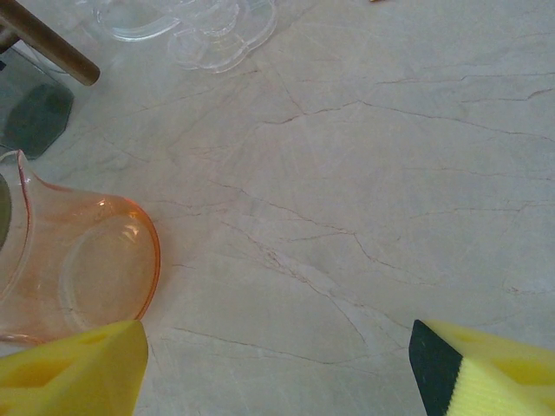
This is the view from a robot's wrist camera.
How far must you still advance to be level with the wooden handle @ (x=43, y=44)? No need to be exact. 21 cm
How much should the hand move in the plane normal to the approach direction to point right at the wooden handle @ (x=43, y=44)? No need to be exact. left 17 cm / up 7 cm
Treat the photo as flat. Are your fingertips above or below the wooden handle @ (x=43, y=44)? below
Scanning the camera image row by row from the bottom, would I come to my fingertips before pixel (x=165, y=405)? no
